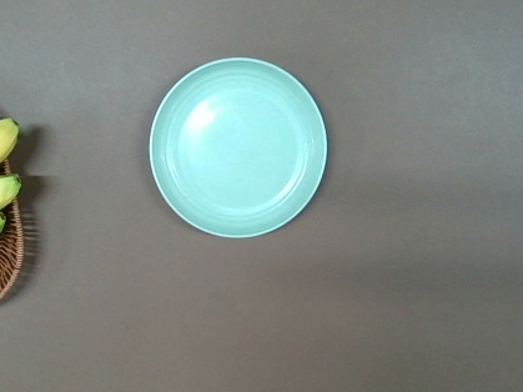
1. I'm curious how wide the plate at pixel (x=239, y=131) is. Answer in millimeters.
197 millimeters
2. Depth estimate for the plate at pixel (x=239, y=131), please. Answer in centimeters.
55.7 centimeters
